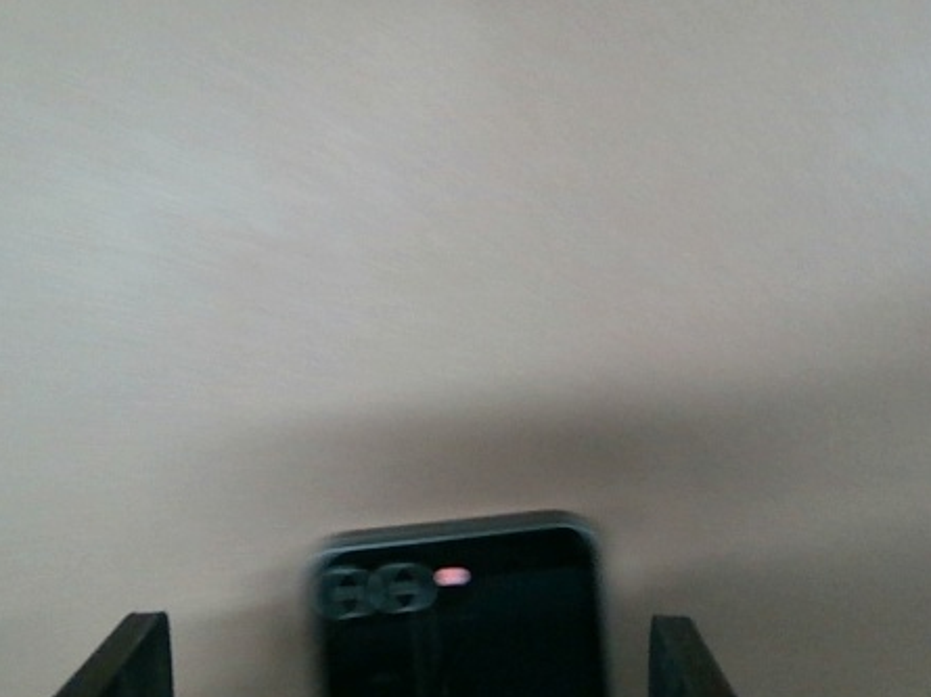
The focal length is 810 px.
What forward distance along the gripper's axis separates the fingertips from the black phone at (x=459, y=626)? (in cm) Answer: 3.6 cm.
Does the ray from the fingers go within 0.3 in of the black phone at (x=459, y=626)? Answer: No.
